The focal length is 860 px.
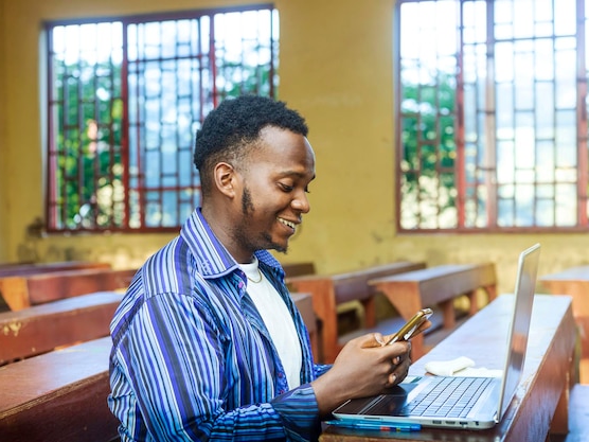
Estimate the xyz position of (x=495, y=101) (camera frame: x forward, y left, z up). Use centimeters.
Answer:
(655, -152, 91)

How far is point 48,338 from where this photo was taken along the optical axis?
3.01m

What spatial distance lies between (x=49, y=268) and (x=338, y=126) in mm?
2463

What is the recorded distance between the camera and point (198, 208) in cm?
171

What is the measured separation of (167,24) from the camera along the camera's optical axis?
23.6 feet

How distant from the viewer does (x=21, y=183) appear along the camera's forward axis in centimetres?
749

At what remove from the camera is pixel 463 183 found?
6612 mm

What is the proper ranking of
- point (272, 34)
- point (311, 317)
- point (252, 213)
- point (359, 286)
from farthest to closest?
point (272, 34) → point (359, 286) → point (311, 317) → point (252, 213)

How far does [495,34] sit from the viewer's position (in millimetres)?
6541

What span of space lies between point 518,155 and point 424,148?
719mm

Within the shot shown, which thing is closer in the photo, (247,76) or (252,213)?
(252,213)

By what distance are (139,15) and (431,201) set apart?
2.88 metres

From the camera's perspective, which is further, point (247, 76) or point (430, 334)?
point (247, 76)

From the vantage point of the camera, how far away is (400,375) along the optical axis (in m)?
1.57

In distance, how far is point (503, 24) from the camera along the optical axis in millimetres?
6530

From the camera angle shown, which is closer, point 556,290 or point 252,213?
point 252,213

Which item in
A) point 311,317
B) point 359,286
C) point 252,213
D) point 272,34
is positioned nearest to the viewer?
point 252,213

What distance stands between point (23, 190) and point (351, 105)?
2961 millimetres

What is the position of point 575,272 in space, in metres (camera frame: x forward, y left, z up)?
(4.94, -1.61, -0.30)

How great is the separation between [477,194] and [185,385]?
5.46m

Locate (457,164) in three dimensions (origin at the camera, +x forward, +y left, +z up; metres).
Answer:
(6.62, -1.25, 0.43)

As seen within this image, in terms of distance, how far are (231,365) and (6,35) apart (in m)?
6.70

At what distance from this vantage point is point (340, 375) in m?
1.49
